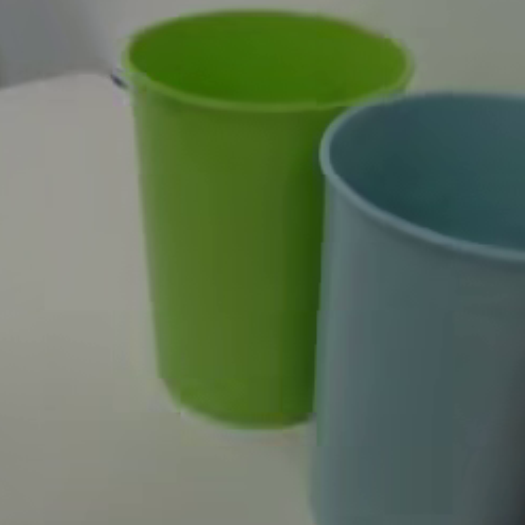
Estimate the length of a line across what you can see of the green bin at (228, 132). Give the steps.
Physical span: about 26.0 cm
Edge pixels: (170, 392), (282, 12)
Span in the image = sqrt((282 - 170)^2 + (392 - 12)^2) = 396 px
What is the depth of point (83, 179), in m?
0.815
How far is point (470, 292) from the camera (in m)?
0.327
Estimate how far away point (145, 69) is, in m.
0.496
